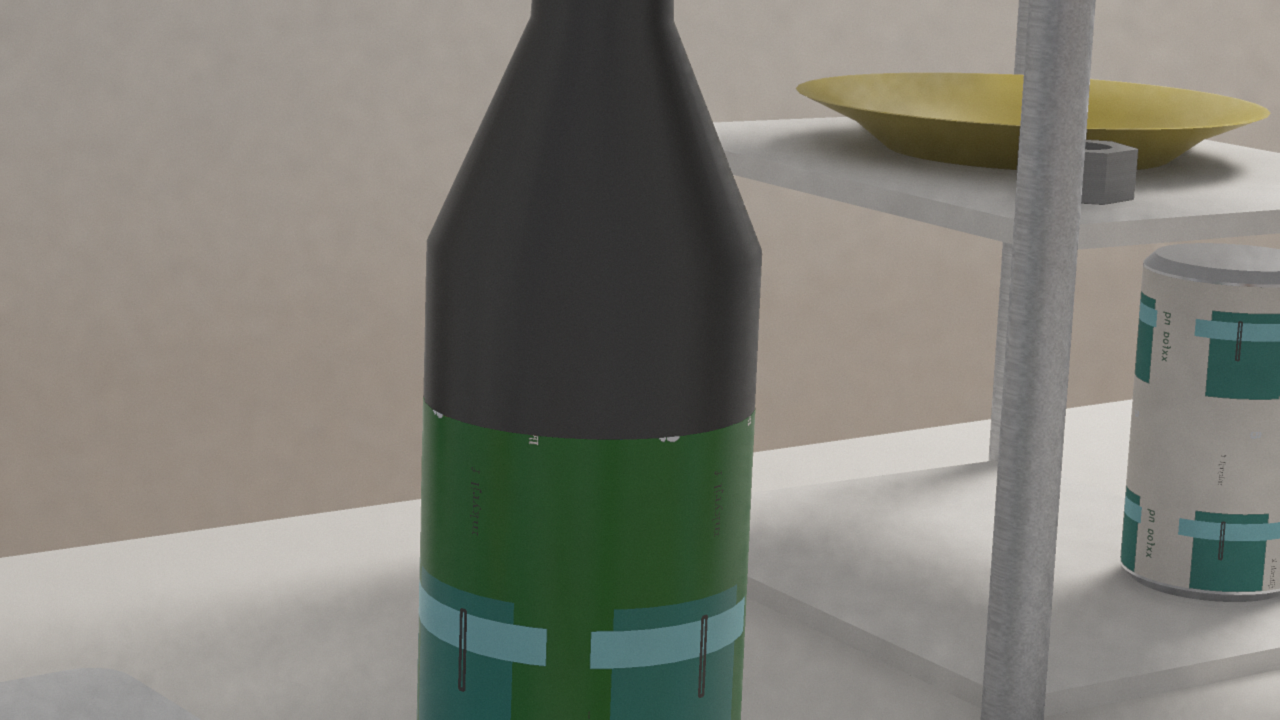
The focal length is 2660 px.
Question: Are the camera and the can at x=1206, y=425 separated by more than 1.3 meters? Return a boolean.
Answer: false

Question: What's the camera-distance offset of the plate at x=1006, y=108 beyond point x=651, y=201? Answer in m. Use a full sentence.
Answer: Along the depth axis, the plate at x=1006, y=108 lies beyond point x=651, y=201 by 0.478 meters.

Question: How far into the scene is point x=993, y=639, counting from the camera? Answer in m. Use a full sentence.
Answer: Point x=993, y=639 is at a depth of 0.841 meters.

Question: In this picture, how far from the camera is point x=750, y=554? Answer in m. Use a full sentence.
Answer: The distance between the camera and point x=750, y=554 comes out to 1.002 meters.

Question: The can at x=1206, y=425 from the plate at x=1006, y=108, distance? Answer in m. Use a full sentence.
Answer: The 3D distance between the can at x=1206, y=425 and the plate at x=1006, y=108 comes to 0.168 meters.

Question: Give the depth of point x=1201, y=392 relative to the camera. Answer in m. Use a full sentence.
Answer: From the viewpoint of this photo, point x=1201, y=392 is 0.947 meters away.

Question: distance camera point x=653, y=698
Answer in m. Use a full sentence.
Answer: The z-distance from the camera to point x=653, y=698 is 0.589 meters.

Question: Estimate the camera's range to point x=719, y=633. Answer in m. Use a full sentence.
Answer: The z-distance from the camera to point x=719, y=633 is 0.598 meters.

